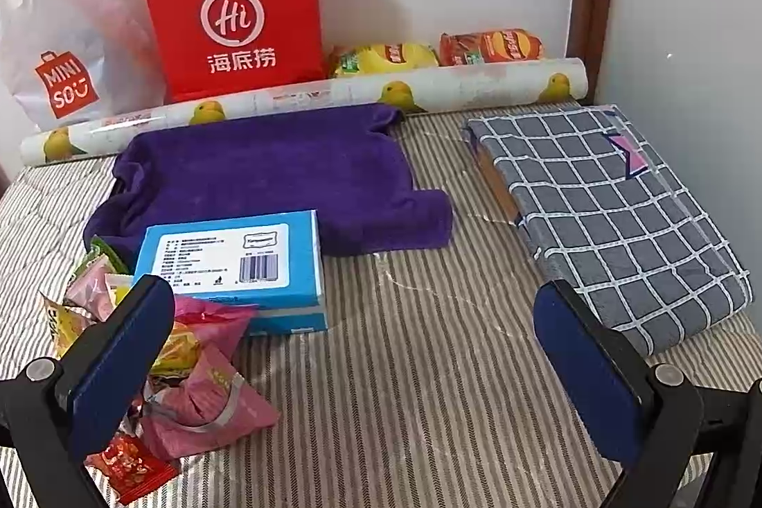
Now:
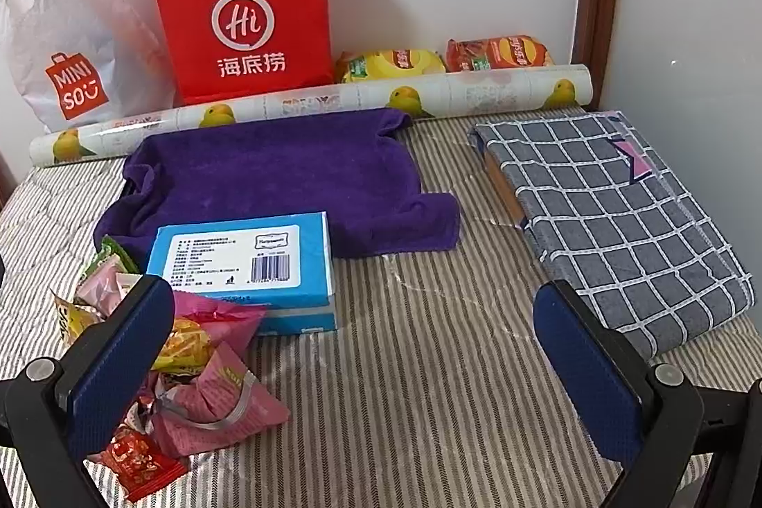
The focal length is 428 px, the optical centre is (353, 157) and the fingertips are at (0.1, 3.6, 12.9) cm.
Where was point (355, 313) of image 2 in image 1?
[345, 313]
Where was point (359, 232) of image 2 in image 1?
[350, 230]
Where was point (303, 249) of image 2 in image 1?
[291, 248]
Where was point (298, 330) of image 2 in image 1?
[288, 331]
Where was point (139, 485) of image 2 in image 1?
[130, 488]
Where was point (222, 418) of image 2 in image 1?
[210, 420]
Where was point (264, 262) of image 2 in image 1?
[252, 262]
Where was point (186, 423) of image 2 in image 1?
[176, 425]
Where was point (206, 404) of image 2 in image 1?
[194, 407]
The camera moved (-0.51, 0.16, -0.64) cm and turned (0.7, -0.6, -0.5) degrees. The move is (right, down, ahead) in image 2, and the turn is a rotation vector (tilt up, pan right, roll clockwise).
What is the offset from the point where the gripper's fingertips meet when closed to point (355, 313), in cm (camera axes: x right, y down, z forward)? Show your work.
Same point in image 1: (345, 313)
Lens distortion: small
Corrected for the turn = (345, 313) rotated by (-0.7, 0.6, 0.5) degrees = (348, 319)
Parallax in x = 348 − 355 = -7 px, too small to triangulate
Depth by eye ≈ 34.9 cm
Right of the camera ≈ 0.1 cm
Down from the camera ≈ 13.3 cm
Offset = (right, down, depth) − fingertips = (0.1, 13.3, 34.9) − (0.1, 3.6, 12.9) = (0.0, 9.7, 22.0) cm
If I closed now, would that point be between the fingertips? no
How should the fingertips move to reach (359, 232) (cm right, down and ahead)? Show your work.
Same point in image 1: (350, 230)
Lens distortion: small
Corrected for the turn = (350, 230) rotated by (-0.7, 0.6, 0.5) degrees = (354, 235)
Parallax in x = 354 − 359 = -5 px, too small to triangulate
Depth by eye ≈ 38.7 cm
Right of the camera = (x − centre x) × depth / focal length = (359 − 353) × 38.7 / 428 = 0.5 cm
Down from the camera = (y − centre y) × depth / focal length = (232 − 157) × 38.7 / 428 = 6.8 cm
Offset = (right, down, depth) − fingertips = (0.5, 6.8, 38.7) − (0.1, 3.6, 12.9) = (0.4, 3.2, 25.8) cm
If I closed now, would that point be between the fingertips? no
